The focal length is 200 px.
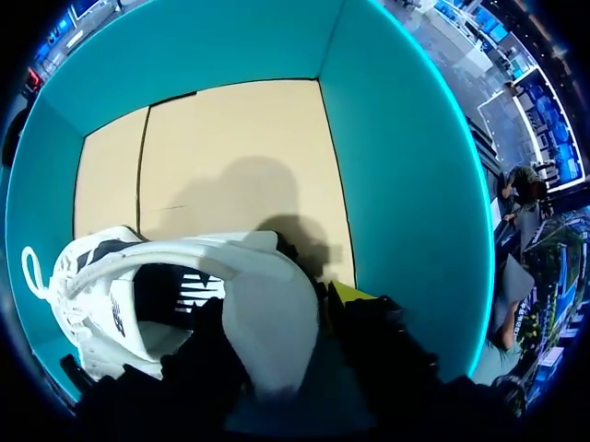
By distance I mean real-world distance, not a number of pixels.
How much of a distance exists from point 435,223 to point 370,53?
11.3 centimetres

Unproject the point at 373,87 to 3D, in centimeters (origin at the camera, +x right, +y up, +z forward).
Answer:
(4.8, 8.2, 10.2)

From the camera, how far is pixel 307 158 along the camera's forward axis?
7.22 inches

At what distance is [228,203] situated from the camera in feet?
0.549

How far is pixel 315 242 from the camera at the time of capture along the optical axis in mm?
175

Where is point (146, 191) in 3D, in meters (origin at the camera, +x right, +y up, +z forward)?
(-0.156, 0.022, 0.154)

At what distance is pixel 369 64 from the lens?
0.098 m

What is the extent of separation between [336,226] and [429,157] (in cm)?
11.5

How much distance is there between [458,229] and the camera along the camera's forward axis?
0.061 metres

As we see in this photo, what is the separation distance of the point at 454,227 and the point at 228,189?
0.170 metres

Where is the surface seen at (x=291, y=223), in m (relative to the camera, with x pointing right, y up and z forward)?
(-0.007, -0.010, 0.174)

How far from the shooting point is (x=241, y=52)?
13.8cm

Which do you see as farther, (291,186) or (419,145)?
(291,186)

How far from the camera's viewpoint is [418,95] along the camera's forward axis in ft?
0.224

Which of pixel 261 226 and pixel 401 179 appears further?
pixel 261 226

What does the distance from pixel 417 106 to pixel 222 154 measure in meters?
0.164

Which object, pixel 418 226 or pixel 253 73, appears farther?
pixel 253 73

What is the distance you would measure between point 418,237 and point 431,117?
0.061 meters

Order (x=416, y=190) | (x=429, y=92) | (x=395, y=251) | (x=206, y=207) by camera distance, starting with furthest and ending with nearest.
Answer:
(x=206, y=207) > (x=395, y=251) > (x=416, y=190) > (x=429, y=92)

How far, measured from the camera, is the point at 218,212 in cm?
16.5

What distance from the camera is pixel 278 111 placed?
18.5 cm

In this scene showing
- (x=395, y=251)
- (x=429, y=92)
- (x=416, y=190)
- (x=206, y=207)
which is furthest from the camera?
(x=206, y=207)

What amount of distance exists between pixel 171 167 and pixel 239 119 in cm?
8.5
